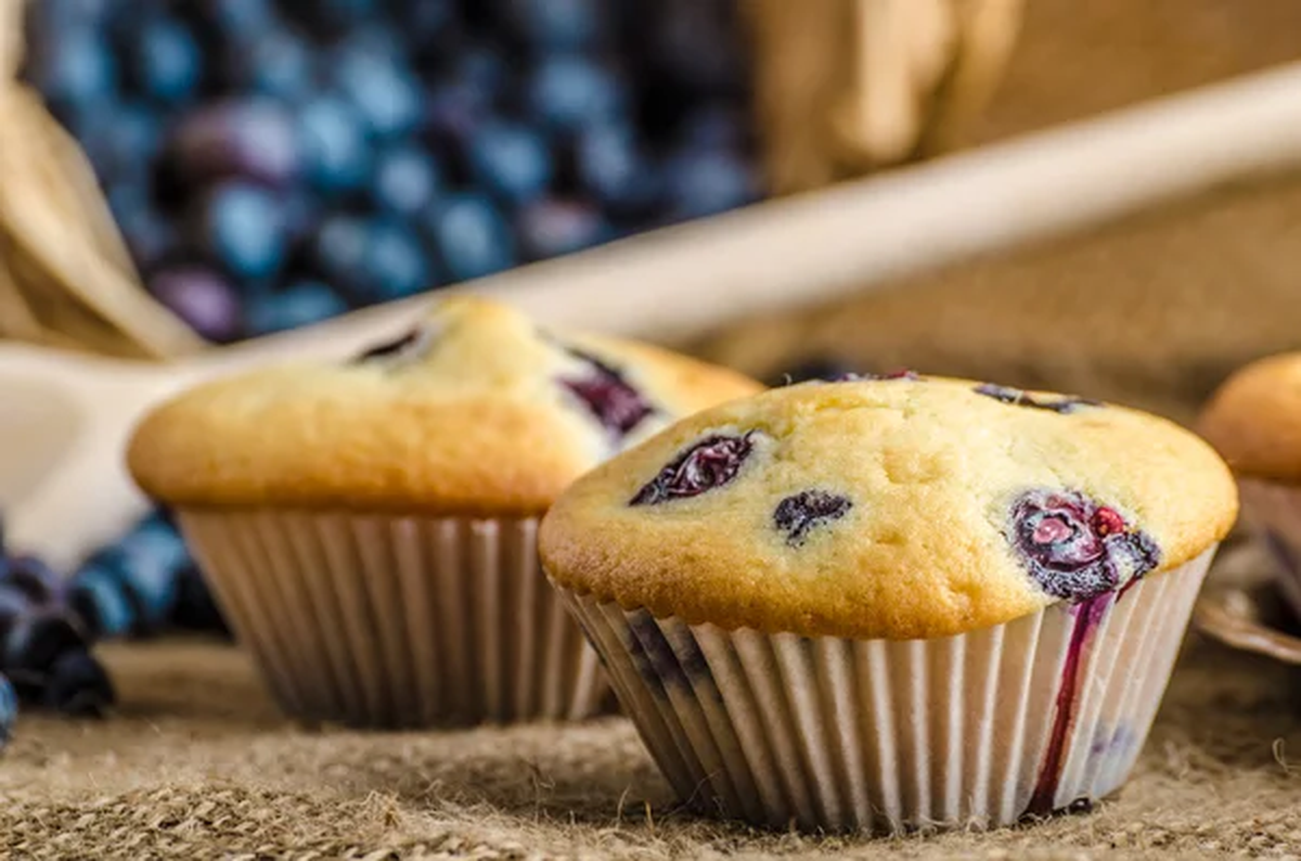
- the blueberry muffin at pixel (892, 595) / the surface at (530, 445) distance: 8 cm
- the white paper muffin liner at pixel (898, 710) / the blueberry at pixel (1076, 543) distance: 3 cm
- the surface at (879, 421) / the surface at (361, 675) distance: 10 cm
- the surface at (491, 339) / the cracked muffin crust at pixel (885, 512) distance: 9 cm
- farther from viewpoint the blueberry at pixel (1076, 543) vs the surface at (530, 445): the surface at (530, 445)
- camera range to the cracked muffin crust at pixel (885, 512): 28 cm
